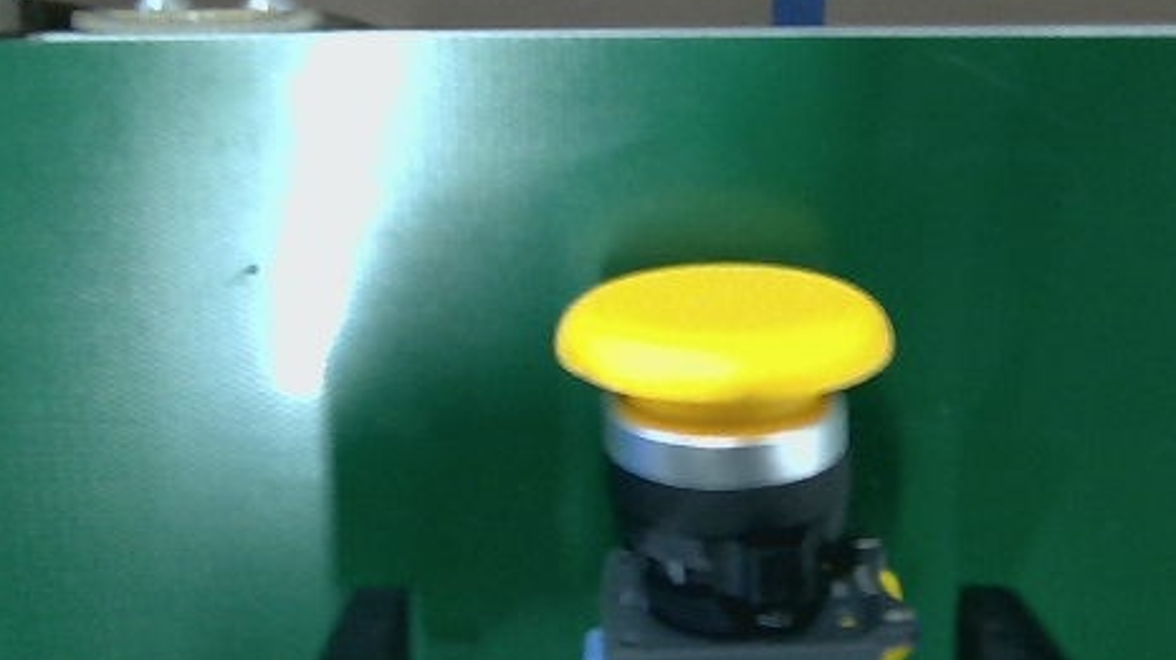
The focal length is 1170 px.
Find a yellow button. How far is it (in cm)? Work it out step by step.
Location: (719, 345)
Opposite edges: (557, 347), (891, 347)
Size in pixels = 891 - 557 = 334 px
Physical size ≈ 4.1 cm
Distance = focal length * physical size / size in pixels = 1170 * 4.1 / 334 = 14.4 cm
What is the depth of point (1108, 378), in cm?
16.0
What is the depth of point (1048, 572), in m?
0.163
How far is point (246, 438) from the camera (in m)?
0.163
